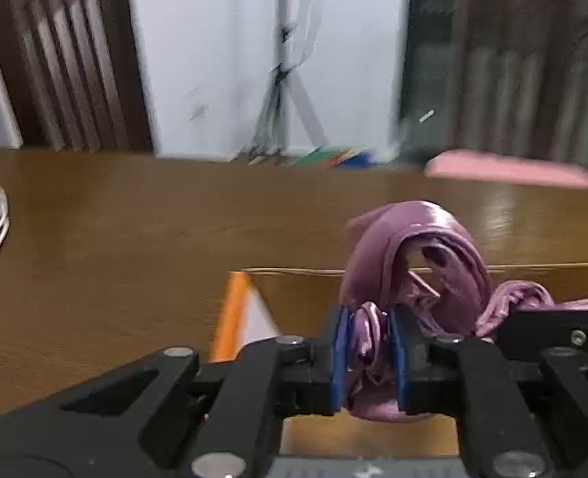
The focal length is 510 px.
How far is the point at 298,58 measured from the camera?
5.620 ft

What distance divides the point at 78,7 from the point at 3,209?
0.435 m

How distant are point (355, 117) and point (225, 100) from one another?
478 millimetres

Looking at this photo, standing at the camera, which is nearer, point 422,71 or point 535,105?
point 535,105

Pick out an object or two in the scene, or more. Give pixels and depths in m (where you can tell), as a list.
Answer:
- bunched purple satin cloth [415, 255]
- wooden table [133, 228]: 0.414 m

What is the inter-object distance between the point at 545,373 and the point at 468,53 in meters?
1.044

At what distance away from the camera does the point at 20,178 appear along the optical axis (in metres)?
0.484

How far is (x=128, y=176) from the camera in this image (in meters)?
0.481

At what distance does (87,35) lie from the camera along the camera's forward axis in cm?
74.6

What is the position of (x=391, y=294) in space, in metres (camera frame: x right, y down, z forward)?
(0.028, 0.016, 0.147)

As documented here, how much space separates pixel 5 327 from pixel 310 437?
0.223 metres

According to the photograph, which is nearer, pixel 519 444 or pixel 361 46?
pixel 519 444

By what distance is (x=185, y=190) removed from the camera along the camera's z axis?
45.9cm

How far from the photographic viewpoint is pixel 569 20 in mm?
906

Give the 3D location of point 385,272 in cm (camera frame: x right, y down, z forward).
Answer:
(2.6, 1.0, 14.6)

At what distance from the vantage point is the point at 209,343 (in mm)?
314

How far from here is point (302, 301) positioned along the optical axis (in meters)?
0.273

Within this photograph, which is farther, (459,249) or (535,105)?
(535,105)
